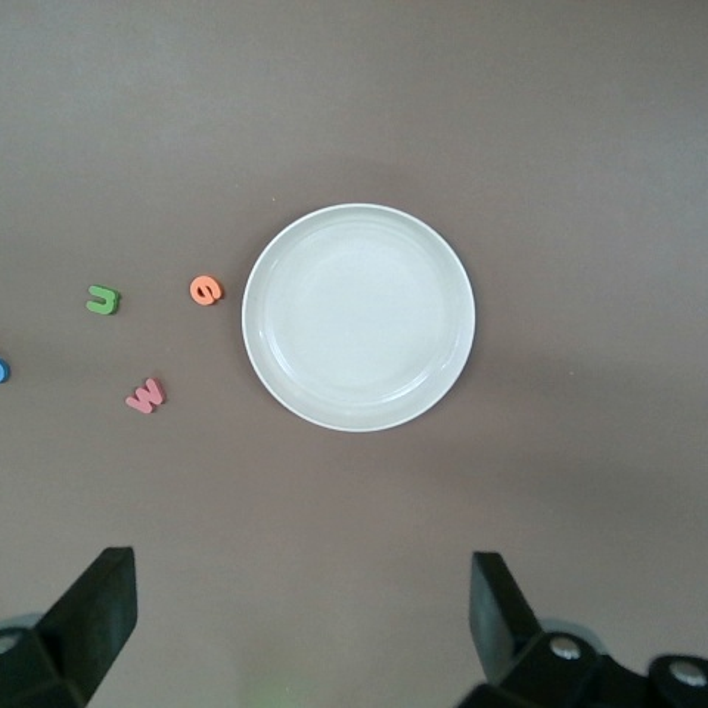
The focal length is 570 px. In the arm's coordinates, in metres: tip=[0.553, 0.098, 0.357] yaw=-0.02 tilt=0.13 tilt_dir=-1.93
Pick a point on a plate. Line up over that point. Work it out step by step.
Plate: pixel (360, 320)
Where the gripper would land: (346, 330)
Gap right in the image ~ 0.012 m
Gap up in the image ~ 0.008 m
Image right, in the arm's axes = (cos(yaw), sin(yaw)) = (cos(-0.02), sin(-0.02)) = (1.000, -0.020)
Image up, in the arm's axes = (-sin(yaw), cos(yaw)) = (0.020, 1.000)
Move = gap right * image right + gap up * image up = 0.012 * (1.000, -0.020) + 0.008 * (0.020, 1.000) = (0.012, 0.008) m
Goal = tip + move = (0.553, 0.098) + (0.012, 0.008) = (0.565, 0.106) m
Distance to move = sqrt(0.012**2 + 0.008**2) = 0.014 m
Lined up to begin with (within 0.02 m)? 0.014 < 0.02, so yes
